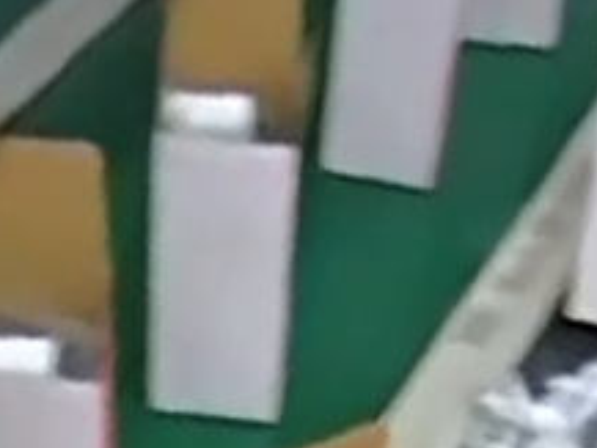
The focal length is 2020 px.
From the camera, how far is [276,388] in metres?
1.05

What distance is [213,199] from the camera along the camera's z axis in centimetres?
96.0

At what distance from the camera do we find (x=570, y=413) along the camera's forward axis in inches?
40.24

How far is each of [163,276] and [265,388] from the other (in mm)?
96

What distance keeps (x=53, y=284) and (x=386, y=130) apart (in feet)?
1.48

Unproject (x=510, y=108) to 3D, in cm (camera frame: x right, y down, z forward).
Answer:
(14.7, -8.1, 142.7)

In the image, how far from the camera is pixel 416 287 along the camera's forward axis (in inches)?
45.43

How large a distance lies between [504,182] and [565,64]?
112mm

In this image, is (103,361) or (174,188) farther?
(174,188)

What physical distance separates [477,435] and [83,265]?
0.28 metres

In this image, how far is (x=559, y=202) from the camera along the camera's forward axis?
1.17m

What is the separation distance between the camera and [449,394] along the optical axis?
1.07m

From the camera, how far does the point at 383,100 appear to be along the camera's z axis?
122.9cm

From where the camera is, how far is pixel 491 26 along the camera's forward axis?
1.56 meters

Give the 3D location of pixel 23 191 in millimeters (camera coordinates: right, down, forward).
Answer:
(-111, -13, 811)

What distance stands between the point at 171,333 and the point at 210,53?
0.473ft

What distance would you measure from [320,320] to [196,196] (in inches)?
6.30

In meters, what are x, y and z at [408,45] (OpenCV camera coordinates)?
(0.064, -0.105, 1.192)

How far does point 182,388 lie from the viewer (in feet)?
3.44
